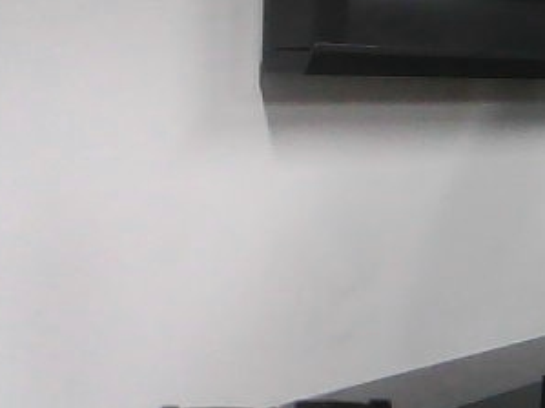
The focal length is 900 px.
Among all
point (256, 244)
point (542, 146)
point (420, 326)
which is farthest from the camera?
point (542, 146)

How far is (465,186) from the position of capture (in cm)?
95.9

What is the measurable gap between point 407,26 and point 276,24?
0.129 meters

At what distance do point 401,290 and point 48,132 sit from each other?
0.421 m

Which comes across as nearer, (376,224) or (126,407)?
(126,407)

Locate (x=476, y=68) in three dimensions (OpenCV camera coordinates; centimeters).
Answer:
(18.8, -12.5, 83.7)

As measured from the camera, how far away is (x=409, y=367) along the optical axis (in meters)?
0.948

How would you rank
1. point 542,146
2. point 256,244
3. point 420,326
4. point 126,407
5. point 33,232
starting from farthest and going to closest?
point 542,146 → point 420,326 → point 256,244 → point 126,407 → point 33,232

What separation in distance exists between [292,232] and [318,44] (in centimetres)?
18.7

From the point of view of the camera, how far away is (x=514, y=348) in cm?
103.0

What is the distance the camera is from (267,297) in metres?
0.812

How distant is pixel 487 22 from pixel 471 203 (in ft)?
0.654

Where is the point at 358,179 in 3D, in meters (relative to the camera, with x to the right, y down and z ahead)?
(0.081, -0.023, 0.857)

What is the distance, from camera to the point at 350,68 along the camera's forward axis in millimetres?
737

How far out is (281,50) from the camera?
736 millimetres

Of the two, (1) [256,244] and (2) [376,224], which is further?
(2) [376,224]

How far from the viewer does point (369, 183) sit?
0.869m

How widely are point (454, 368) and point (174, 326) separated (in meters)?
0.350

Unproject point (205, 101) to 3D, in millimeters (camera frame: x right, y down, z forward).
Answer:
(-55, -84, 738)

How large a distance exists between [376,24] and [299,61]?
9.5 cm

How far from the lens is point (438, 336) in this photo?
0.971 metres

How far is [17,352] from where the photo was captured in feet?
2.200

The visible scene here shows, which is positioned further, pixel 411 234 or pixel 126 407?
pixel 411 234
